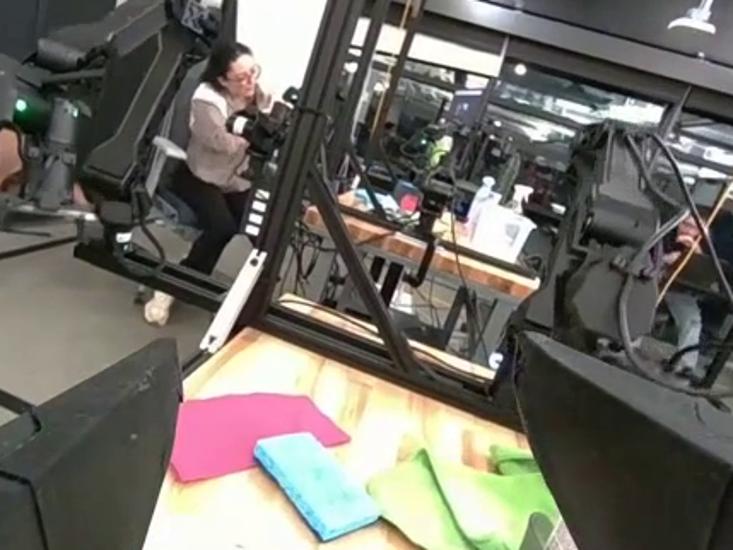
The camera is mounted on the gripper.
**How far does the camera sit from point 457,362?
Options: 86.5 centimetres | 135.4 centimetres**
86.5 centimetres

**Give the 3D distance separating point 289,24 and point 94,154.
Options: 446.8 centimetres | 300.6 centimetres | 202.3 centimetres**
300.6 centimetres

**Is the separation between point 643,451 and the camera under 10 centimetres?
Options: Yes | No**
Yes

